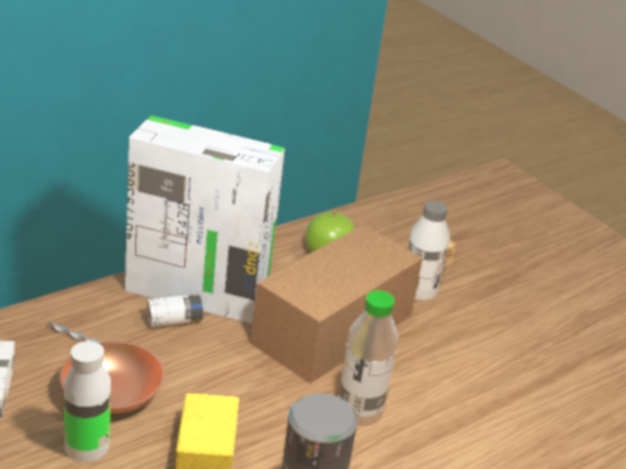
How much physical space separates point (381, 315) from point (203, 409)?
208mm

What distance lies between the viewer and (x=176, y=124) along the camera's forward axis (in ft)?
4.163

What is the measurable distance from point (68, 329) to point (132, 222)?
14.2 centimetres

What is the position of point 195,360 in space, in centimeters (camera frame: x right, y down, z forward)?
(-13.4, 14.5, 125.7)

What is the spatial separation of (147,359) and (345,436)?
0.302 meters

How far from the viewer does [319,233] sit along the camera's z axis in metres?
1.417

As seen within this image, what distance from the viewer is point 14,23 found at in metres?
1.514

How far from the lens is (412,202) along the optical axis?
63.23 inches

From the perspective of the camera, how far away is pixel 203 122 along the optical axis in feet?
5.923

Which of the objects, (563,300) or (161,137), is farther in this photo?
(563,300)

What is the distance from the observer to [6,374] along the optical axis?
1.164 m

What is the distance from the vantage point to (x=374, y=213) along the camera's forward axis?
61.73 inches

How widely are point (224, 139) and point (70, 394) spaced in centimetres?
34.8

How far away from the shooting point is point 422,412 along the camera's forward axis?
1.222 meters

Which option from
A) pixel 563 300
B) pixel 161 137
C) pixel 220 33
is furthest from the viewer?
pixel 220 33

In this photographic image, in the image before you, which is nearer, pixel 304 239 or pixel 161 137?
pixel 161 137

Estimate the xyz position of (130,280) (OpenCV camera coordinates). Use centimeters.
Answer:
(-22.2, 5.6, 134.0)

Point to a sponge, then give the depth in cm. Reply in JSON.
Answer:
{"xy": [206, 436], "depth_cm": 110.3}

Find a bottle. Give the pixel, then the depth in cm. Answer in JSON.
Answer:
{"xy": [430, 247], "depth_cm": 135.8}
